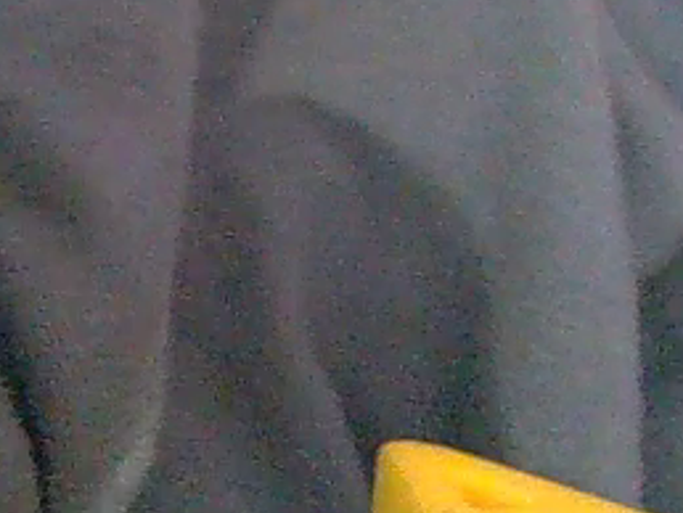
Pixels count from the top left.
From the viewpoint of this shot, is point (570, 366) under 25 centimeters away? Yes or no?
Yes
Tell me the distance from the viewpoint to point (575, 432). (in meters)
0.125 meters
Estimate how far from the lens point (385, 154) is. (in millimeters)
130 millimeters
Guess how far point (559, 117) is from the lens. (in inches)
5.2 inches
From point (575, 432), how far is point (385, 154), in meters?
0.038 meters
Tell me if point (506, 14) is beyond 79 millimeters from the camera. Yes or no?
Yes
